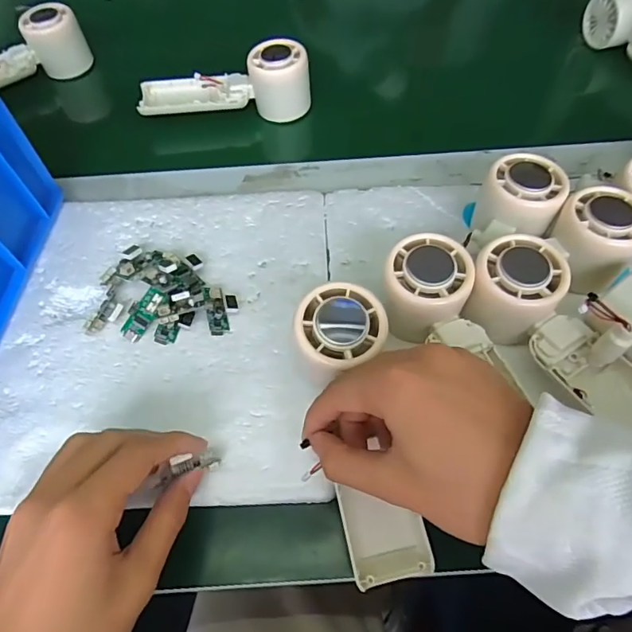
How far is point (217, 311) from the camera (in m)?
0.35
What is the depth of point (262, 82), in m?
0.45
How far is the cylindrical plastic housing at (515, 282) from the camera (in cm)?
31.4
